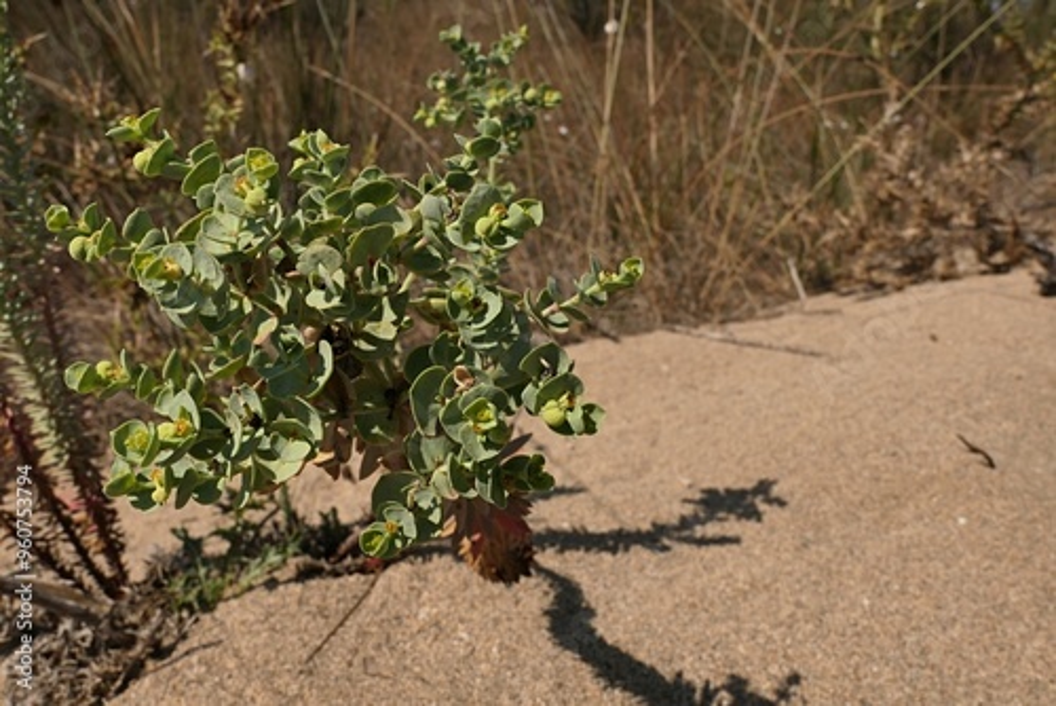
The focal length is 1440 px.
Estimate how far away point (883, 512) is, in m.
0.752
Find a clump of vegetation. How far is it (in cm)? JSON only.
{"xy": [351, 324], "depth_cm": 51.6}
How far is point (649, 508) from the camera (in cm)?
76.8
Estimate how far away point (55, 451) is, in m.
0.676
